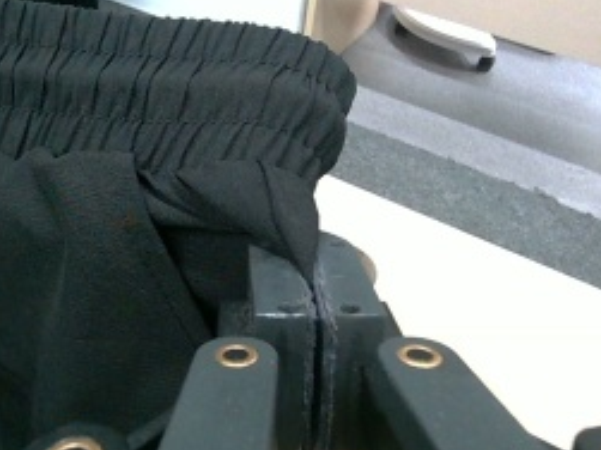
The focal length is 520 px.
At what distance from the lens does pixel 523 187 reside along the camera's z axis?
4.475 feet

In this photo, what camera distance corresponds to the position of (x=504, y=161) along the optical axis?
142.7 cm

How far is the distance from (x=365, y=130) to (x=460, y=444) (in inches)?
56.94

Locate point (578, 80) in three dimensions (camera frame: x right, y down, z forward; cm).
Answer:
(87.9, -46.1, 175.6)

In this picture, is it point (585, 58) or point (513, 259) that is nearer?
point (513, 259)

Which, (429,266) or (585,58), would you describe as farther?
(585,58)

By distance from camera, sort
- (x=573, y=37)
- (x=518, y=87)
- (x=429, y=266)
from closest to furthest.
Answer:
(x=429, y=266), (x=573, y=37), (x=518, y=87)

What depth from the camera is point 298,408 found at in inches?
3.21

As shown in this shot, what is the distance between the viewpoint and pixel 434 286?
361 millimetres

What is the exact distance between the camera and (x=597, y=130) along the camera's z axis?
1568 mm

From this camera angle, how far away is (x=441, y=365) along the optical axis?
70 millimetres

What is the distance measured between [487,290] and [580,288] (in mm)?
67

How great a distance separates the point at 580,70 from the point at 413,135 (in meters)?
0.74

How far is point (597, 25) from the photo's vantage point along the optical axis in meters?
1.15

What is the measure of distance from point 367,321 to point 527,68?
6.313 ft

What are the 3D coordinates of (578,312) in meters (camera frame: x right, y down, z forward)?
(0.183, 0.058, 0.361)

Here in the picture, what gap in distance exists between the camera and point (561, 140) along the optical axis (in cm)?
152.1
